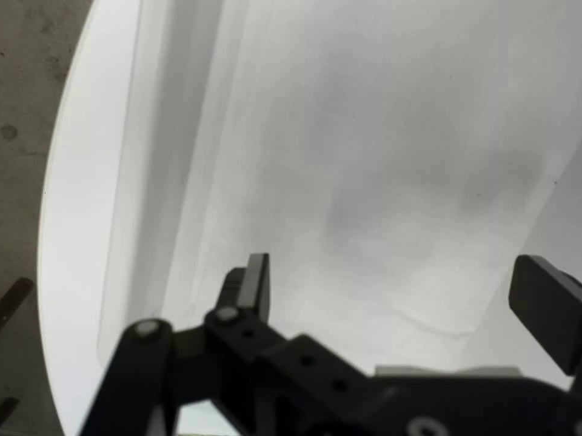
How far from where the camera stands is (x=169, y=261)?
237mm

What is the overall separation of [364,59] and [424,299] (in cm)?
13.0

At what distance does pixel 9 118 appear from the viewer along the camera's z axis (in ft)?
3.110

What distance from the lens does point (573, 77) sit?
18.9cm

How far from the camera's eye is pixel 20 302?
3.708ft

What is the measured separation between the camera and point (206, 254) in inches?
9.28

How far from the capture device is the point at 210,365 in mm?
114

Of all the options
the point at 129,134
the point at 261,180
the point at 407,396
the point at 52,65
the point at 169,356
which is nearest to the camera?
the point at 407,396

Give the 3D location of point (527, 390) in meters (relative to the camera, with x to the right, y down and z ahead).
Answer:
(0.049, 0.036, 0.091)

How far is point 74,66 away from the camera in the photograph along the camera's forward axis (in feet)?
0.651

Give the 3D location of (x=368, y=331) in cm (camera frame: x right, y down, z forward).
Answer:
(4.4, 6.5, 25.1)

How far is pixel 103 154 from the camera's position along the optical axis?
8.35 inches

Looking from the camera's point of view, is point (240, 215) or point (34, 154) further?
point (34, 154)

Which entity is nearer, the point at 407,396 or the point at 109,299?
the point at 407,396

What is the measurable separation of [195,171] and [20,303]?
113.2 centimetres

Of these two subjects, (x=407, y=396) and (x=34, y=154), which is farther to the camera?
(x=34, y=154)

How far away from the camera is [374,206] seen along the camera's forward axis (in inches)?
8.62

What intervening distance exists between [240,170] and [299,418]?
0.136 metres

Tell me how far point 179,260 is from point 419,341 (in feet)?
0.467

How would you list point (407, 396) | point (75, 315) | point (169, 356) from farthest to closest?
1. point (75, 315)
2. point (169, 356)
3. point (407, 396)

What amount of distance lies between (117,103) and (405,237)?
0.494 feet

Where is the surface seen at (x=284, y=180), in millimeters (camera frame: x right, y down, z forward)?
(-3, -18, 216)

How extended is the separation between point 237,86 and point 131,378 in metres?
0.140
